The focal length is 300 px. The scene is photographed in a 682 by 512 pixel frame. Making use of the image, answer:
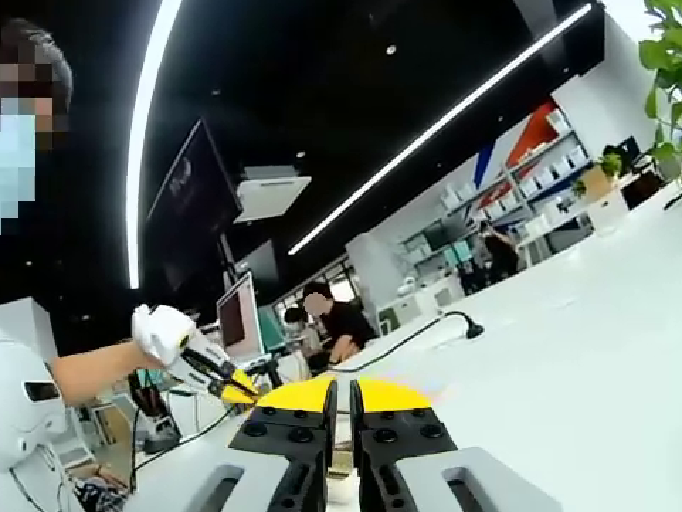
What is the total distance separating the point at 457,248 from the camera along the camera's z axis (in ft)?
12.55

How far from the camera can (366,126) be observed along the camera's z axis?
3423 millimetres

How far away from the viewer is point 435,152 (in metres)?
4.55

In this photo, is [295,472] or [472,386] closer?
[295,472]

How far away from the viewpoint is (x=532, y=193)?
392.0 centimetres

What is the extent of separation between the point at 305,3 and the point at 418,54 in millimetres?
1389

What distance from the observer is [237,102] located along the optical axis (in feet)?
7.82

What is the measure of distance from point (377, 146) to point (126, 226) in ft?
10.99

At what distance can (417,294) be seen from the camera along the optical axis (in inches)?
138.42

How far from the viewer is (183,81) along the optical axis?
189.9 cm

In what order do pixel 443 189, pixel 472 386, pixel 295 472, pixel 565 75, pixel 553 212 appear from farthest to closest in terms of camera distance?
1. pixel 443 189
2. pixel 565 75
3. pixel 553 212
4. pixel 472 386
5. pixel 295 472

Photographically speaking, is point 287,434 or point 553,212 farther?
point 553,212

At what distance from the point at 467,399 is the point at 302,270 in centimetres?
586.7

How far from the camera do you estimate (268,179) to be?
10.641 ft

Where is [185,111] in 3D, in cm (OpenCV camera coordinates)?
(-140.8, -127.8, 218.8)

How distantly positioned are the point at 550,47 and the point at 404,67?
2435 millimetres

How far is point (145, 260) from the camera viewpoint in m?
3.81

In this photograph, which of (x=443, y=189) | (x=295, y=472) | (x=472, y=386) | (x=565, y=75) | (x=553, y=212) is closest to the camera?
(x=295, y=472)

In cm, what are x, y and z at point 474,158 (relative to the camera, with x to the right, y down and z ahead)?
(236.6, -172.1, 473.1)

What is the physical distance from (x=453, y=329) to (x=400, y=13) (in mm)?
2646

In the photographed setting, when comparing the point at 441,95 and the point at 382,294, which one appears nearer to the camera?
the point at 441,95

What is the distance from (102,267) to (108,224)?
113.3cm

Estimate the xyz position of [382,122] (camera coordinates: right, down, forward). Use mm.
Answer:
(510, -1659, 3442)
